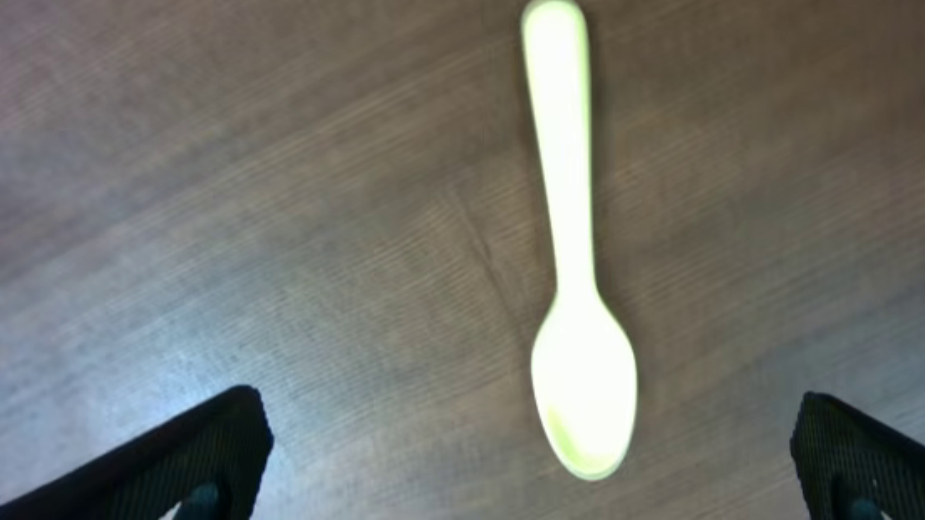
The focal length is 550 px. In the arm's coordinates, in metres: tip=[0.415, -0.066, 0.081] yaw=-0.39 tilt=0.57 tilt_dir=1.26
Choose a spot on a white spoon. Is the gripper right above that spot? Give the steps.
White spoon: pixel (580, 354)
Spot straight below the gripper: (544, 359)
Gap right in the picture ≈ 0.012 m
Gap up in the picture ≈ 0.002 m
Picture right, in the arm's axes = (cos(yaw), sin(yaw)) = (cos(-0.39), sin(-0.39)) = (0.925, -0.380)
Picture up, in the arm's axes = (-sin(yaw), cos(yaw)) = (0.380, 0.925)
Move = gap right × picture right + gap up × picture up = 0.012 × (0.925, -0.380) + 0.002 × (0.380, 0.925) = (0.012, -0.003) m
New position = tip + move = (0.415, -0.066) + (0.012, -0.003) = (0.427, -0.069) m
Distance to move = √(0.012² + (-0.003)²) = 0.012 m
Lined up (within 0.02 m)? 0.012 < 0.02, so yes
